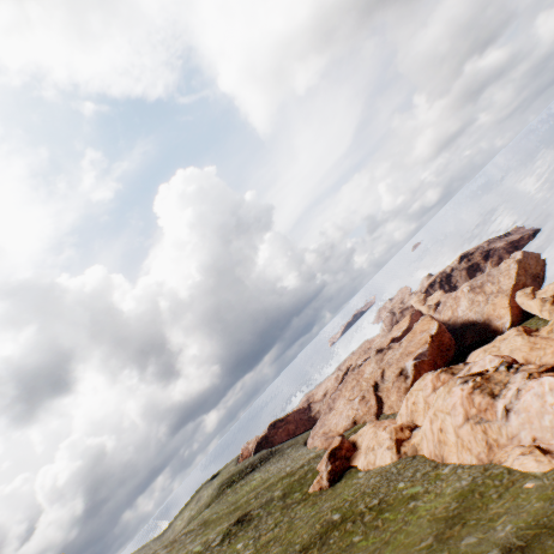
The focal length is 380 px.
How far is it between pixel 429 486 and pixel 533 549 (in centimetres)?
1635

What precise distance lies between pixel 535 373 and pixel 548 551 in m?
17.9

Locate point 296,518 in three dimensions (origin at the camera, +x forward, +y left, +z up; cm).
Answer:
(4475, -229, -2888)

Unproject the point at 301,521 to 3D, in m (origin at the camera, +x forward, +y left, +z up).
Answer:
(42.59, -2.72, -27.75)

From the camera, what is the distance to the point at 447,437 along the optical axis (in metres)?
37.2

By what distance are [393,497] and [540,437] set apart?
13568mm

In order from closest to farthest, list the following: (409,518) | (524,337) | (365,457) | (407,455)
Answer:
(409,518)
(407,455)
(365,457)
(524,337)

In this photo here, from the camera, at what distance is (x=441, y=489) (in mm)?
31946

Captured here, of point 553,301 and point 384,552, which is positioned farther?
point 553,301

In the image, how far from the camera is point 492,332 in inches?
3115

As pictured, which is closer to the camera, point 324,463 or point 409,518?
point 409,518

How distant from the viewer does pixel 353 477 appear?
4908cm

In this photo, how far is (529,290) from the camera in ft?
246

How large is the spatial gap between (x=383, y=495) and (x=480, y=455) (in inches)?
389

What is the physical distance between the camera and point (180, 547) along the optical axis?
5558 centimetres

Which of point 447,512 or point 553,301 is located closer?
point 447,512

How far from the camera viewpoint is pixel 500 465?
30.7 m

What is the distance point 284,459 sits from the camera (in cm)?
7839

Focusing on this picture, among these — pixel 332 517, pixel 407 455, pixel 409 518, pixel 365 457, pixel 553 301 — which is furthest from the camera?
pixel 553 301

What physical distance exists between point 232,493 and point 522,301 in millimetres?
67339

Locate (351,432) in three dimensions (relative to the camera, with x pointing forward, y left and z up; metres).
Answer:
(69.91, -13.59, -28.65)

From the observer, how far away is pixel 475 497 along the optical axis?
90.9 ft

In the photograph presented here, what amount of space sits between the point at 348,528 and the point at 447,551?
14706mm
